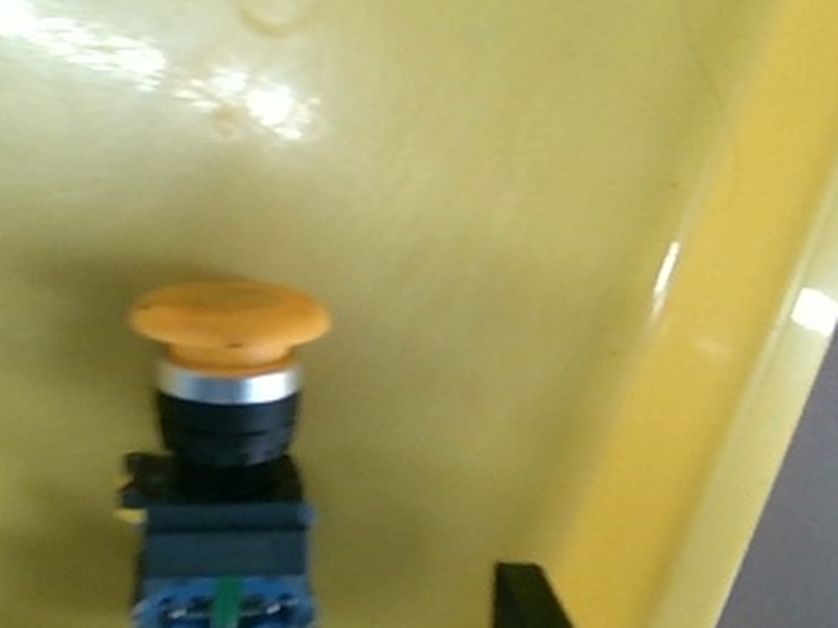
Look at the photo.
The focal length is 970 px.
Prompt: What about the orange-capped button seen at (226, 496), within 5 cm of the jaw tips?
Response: yep

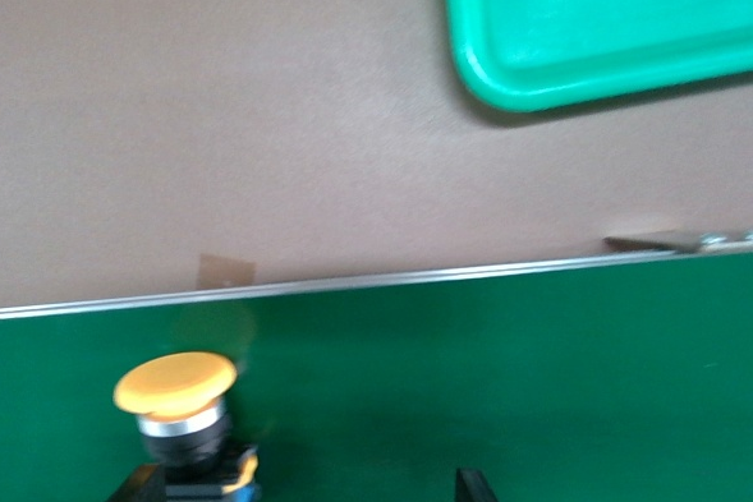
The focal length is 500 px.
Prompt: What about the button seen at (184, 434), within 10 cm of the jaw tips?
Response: yep

